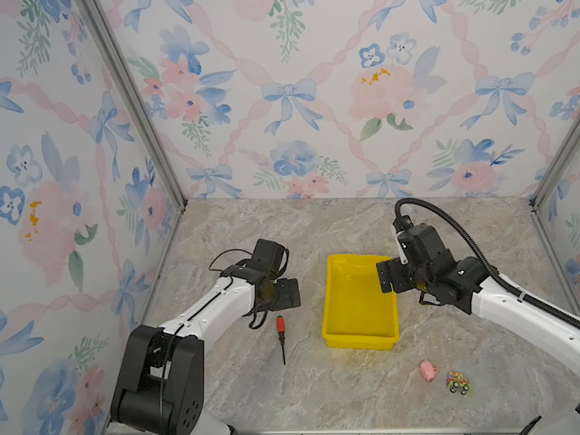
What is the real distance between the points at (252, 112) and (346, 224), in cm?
42.2
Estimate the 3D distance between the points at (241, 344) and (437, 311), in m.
0.509
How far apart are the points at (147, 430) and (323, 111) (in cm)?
83.0
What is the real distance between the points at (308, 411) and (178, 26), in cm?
91.1
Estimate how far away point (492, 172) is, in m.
1.171
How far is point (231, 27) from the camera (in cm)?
85.2
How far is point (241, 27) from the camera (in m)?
0.853
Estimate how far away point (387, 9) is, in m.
0.829
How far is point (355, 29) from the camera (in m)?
0.859
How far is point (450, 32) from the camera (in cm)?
86.4
